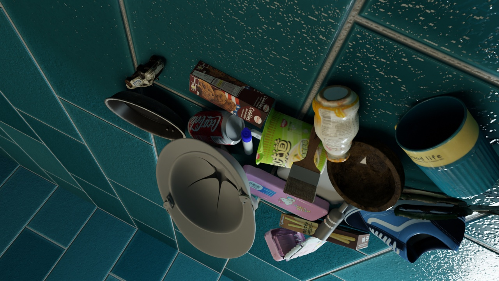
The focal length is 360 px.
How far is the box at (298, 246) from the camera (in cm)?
89.7
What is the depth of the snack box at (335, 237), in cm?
84.6
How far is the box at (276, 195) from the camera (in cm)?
80.0
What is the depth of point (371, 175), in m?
0.534
